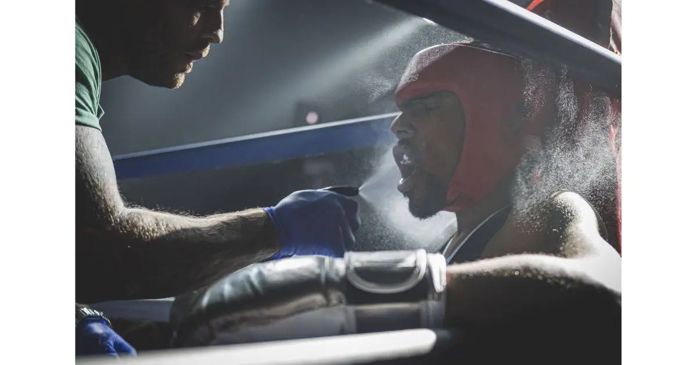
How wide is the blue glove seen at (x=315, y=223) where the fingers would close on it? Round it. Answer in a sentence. The blue glove seen at (x=315, y=223) is approximately 10 cm in width.
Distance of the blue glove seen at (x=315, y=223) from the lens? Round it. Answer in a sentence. The blue glove seen at (x=315, y=223) is at a depth of 73 cm.
